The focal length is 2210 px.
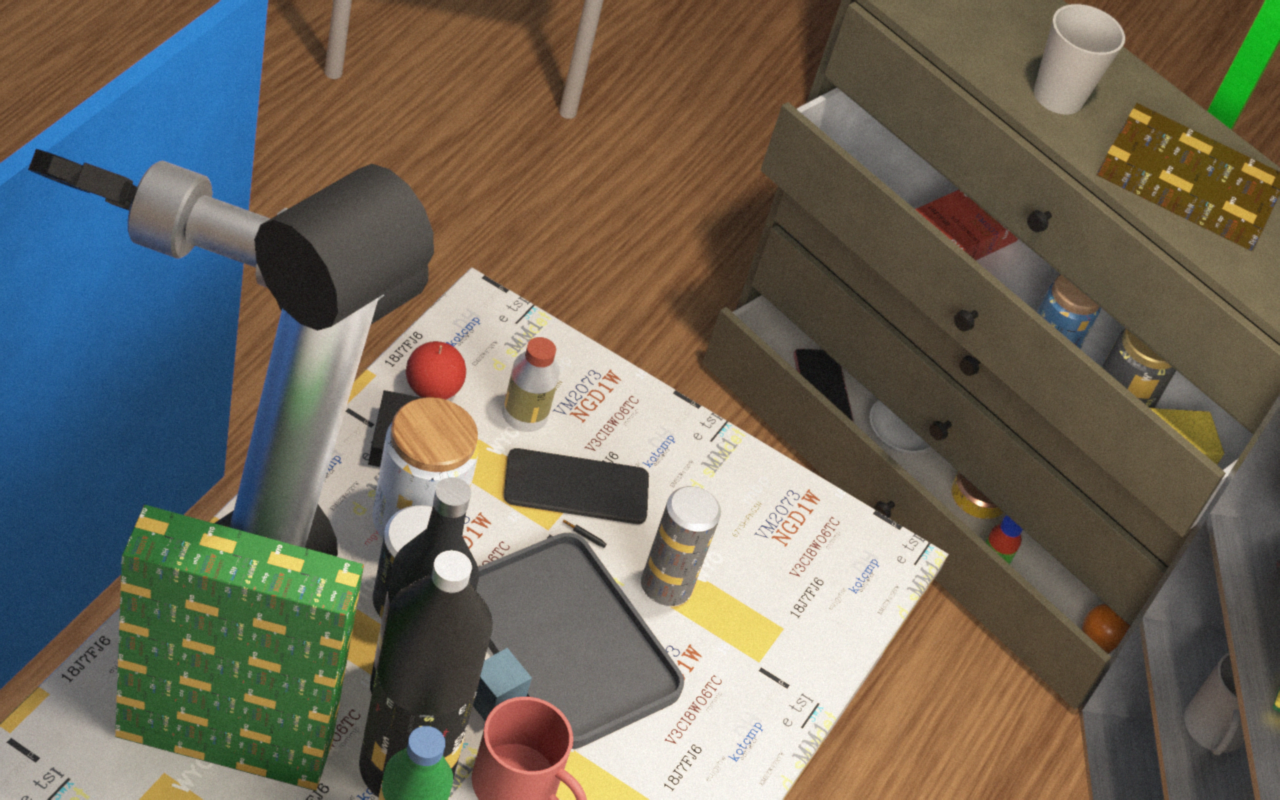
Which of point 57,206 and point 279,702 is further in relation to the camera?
point 57,206

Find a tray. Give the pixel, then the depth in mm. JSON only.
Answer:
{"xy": [577, 637], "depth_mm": 2138}

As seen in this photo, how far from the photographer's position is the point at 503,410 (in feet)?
7.543

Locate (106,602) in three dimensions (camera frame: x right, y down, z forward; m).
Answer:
(-0.679, 0.258, 2.817)

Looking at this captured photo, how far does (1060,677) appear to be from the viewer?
9.795ft

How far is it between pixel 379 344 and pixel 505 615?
3.656 feet

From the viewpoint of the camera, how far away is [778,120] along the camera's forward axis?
288.5 cm

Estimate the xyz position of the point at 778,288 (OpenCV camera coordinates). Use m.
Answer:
(0.198, -0.159, 3.158)

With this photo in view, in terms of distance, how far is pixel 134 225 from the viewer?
1.859m

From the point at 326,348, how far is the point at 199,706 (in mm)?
394

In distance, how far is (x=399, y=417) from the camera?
2.087m

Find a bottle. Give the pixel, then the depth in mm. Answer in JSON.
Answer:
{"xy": [427, 665], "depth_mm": 1814}

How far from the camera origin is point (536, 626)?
7.010ft

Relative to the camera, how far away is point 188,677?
1.879 m

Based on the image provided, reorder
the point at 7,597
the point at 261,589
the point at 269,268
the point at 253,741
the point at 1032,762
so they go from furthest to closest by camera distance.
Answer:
the point at 1032,762
the point at 7,597
the point at 253,741
the point at 261,589
the point at 269,268

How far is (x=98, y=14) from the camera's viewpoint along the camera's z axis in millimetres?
3514

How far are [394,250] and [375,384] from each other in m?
0.676

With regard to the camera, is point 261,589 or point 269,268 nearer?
point 269,268

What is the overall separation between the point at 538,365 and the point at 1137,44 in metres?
2.126
